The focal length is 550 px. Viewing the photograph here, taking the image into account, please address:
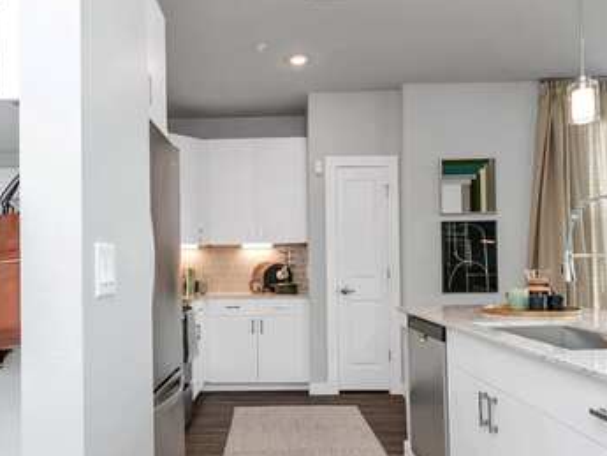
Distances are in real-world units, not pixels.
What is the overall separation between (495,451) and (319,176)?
3587mm

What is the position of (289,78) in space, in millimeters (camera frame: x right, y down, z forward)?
(-140, -1299, 4877)

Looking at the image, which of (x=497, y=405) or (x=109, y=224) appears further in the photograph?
(x=497, y=405)

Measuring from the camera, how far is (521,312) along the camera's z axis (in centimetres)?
261

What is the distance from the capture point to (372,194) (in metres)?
5.31

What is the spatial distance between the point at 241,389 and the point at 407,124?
116 inches

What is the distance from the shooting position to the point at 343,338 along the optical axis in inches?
204

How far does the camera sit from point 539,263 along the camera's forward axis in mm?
5035

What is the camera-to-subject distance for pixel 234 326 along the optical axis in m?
5.25

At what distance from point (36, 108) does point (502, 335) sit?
1.74 metres

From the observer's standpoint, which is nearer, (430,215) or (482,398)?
(482,398)

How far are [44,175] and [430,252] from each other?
438 centimetres

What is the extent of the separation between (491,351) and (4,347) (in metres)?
1.68

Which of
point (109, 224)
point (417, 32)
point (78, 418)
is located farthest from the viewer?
point (417, 32)

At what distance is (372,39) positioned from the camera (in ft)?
13.5

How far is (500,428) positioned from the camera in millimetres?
2001

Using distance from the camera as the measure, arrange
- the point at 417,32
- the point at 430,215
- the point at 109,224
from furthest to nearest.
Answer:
the point at 430,215 > the point at 417,32 > the point at 109,224

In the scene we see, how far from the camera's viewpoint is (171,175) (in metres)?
2.42

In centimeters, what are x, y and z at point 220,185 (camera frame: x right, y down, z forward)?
(-85, -42, 548)

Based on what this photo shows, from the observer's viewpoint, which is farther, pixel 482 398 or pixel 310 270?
pixel 310 270

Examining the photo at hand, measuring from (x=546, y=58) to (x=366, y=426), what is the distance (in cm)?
325

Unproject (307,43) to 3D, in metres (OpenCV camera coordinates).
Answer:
(0.01, -1.35, 4.14)

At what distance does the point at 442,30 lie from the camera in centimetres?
403
